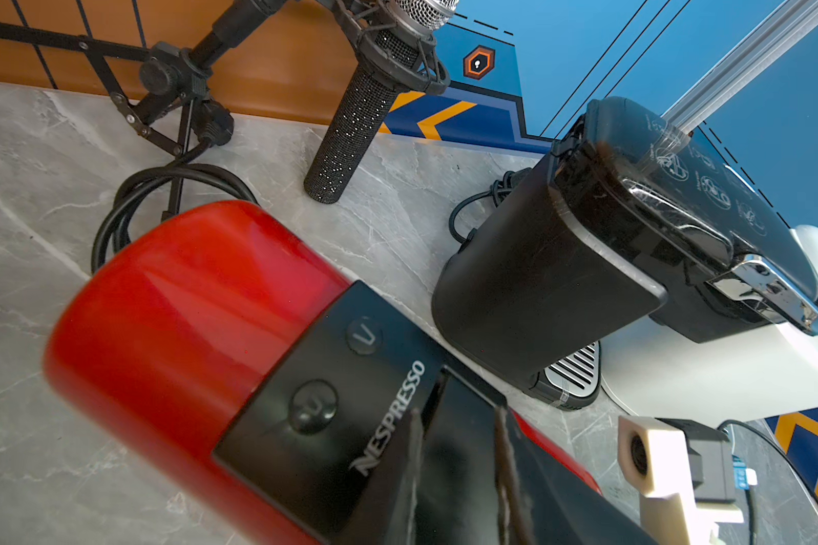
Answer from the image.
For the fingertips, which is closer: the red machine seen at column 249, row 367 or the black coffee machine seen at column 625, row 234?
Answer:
red machine
